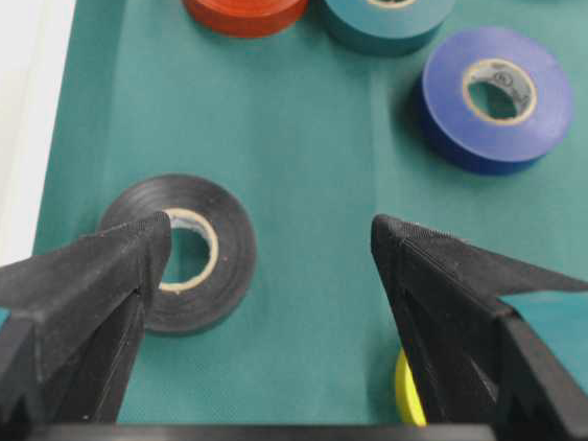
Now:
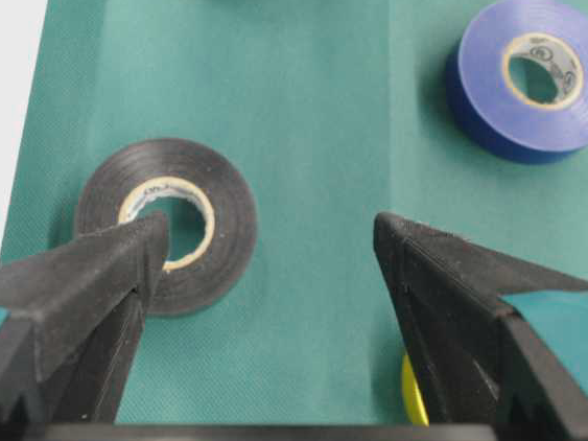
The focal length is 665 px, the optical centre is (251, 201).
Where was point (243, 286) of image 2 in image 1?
[246, 306]
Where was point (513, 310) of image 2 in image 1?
on the gripper
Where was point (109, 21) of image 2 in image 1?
[119, 74]
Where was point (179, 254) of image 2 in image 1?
[186, 276]
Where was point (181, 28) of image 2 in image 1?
[184, 78]
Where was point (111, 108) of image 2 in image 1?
[123, 150]
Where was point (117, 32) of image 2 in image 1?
[127, 84]
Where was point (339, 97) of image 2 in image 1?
[328, 134]
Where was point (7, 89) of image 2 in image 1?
[32, 134]
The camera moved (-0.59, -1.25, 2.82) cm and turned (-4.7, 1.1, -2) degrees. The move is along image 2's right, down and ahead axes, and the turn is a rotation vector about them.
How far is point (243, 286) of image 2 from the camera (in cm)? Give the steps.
In image 1: (246, 306)
Lens distortion: small
Corrected for the turn = (246, 306) rotated by (4.7, -1.1, 2) degrees = (231, 250)
Shift in y = 250 - 286 = -36 px
Pixels from centre = 250 - 201 = 49 px
Depth = (focal length * move down - pixels from centre * move ahead) / shift = (665 * (-1.25) - 49 * 2.82) / (-36) = (-831.25 - 138.18) / (-36) = -969.43 / (-36) = 26.9 cm
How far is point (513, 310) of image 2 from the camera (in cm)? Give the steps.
In image 1: it moves with the camera, so can't triangulate
Depth by eye ~ 9.5 cm
